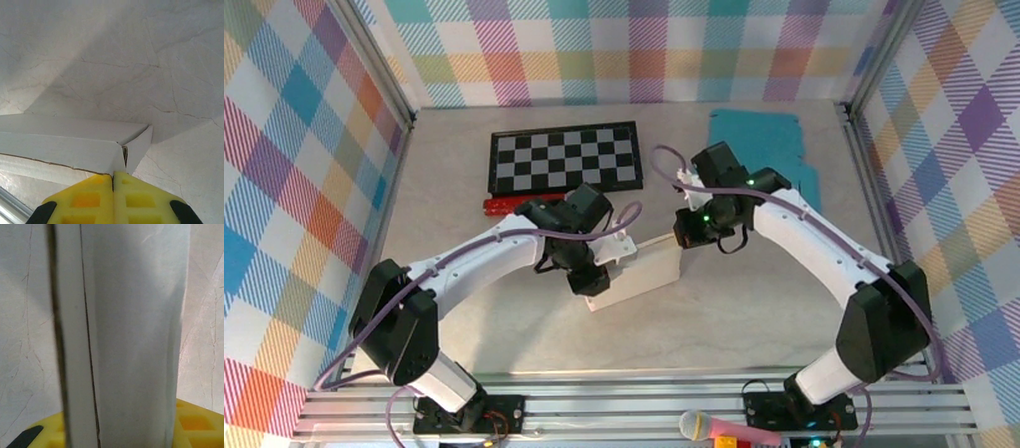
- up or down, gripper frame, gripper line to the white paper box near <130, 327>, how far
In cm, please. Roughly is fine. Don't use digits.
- Five centimetres up
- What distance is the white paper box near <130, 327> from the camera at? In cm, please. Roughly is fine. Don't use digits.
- Six centimetres
